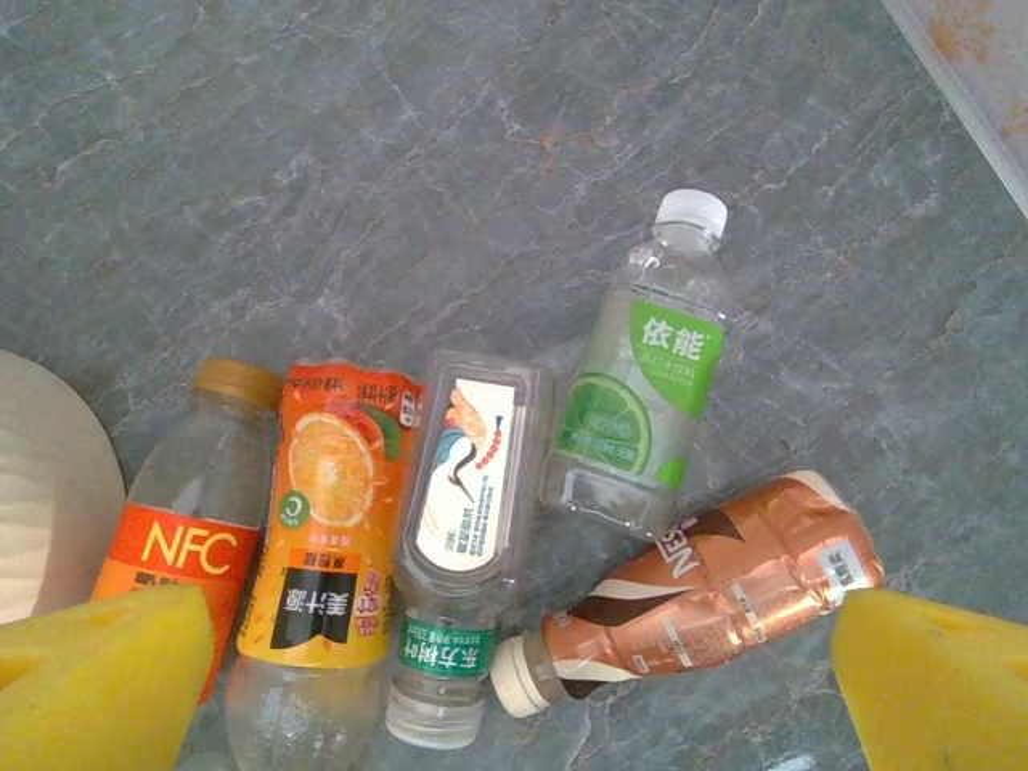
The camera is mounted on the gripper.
Which edge of the photo, left or right, is the brown bottle at <765, 562> farther from?

Left.

Imagine arms parked at each side of the frame. Which arm, left or right, would need to stretch less to reach the brown bottle at <765, 562>?

Right.

